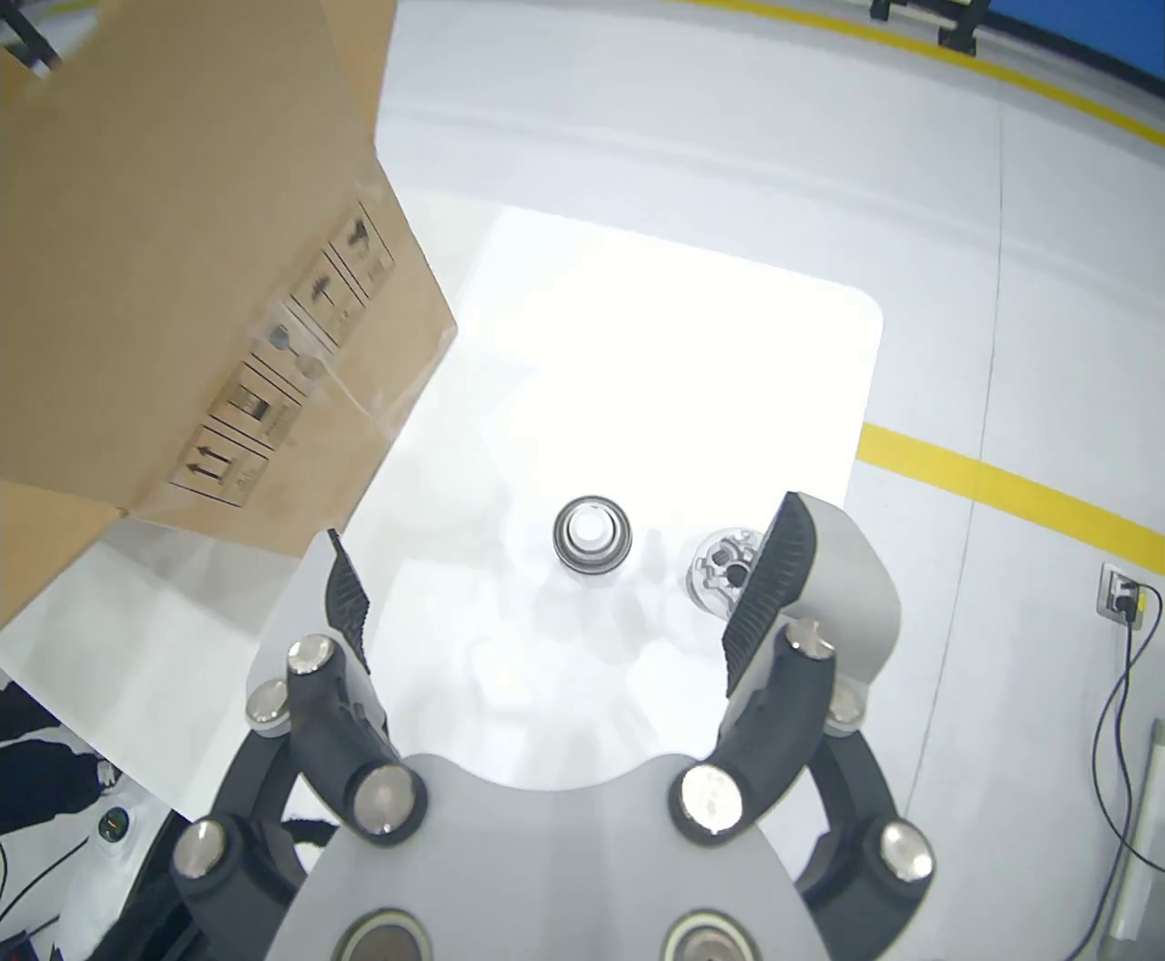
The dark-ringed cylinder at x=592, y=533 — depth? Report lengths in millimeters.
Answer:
225 millimeters
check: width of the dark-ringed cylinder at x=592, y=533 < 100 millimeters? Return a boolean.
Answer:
True
